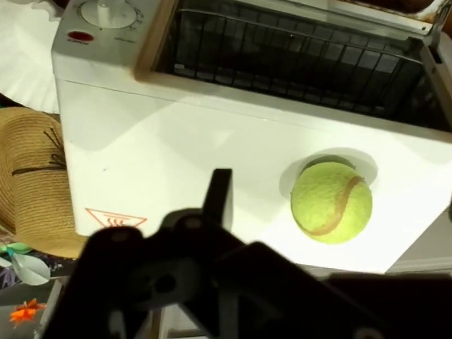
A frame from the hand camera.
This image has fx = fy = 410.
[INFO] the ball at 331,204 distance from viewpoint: 29.6 cm
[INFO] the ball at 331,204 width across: 6.3 cm
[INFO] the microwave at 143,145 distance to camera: 31.9 cm
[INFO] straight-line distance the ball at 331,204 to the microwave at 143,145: 15.1 cm
